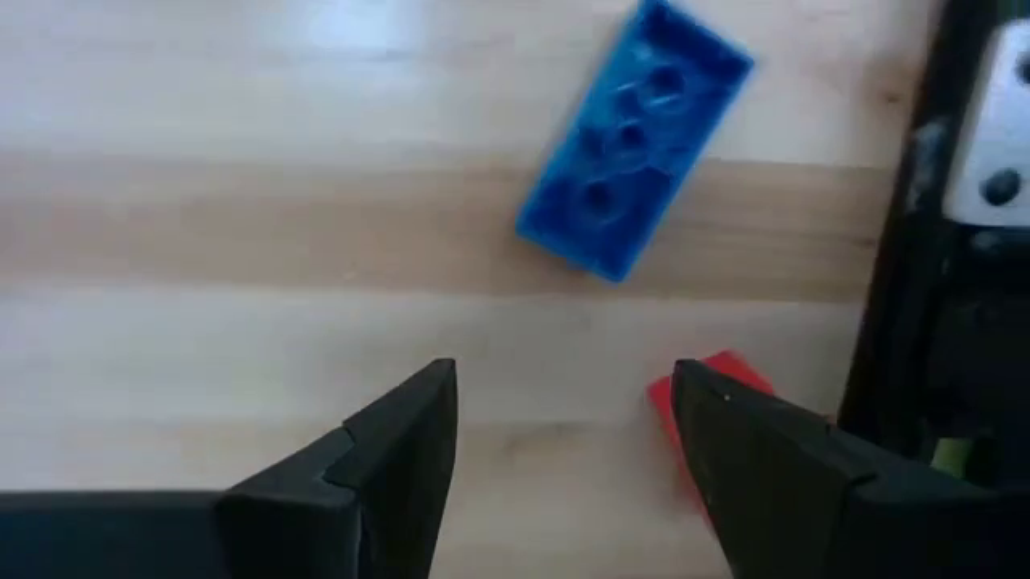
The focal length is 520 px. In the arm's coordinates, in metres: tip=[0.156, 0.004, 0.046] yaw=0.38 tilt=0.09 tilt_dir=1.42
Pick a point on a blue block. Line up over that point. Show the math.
Blue block: at (673, 73)
Going straight down, the gripper lands at: (548, 300)
Gap right in the image ≈ 0.028 m
Gap up in the image ≈ 0.064 m
Image right, in the arm's axes = (cos(yaw), sin(yaw)) = (cos(0.38), sin(0.38)) = (0.929, 0.371)
Image up, in the arm's axes = (-sin(yaw), cos(yaw)) = (-0.371, 0.929)
Move = gap right * image right + gap up * image up = 0.028 * (0.929, 0.371) + 0.064 * (-0.371, 0.929) = (0.002, 0.070) m
New position = tip + move = (0.156, 0.004) + (0.002, 0.070) = (0.158, 0.074) m
Distance to move = sqrt(0.002^2 + 0.070^2) = 0.070 m
Lined up before the move (within 0.02 m)? 0.070 >= 0.02, so no
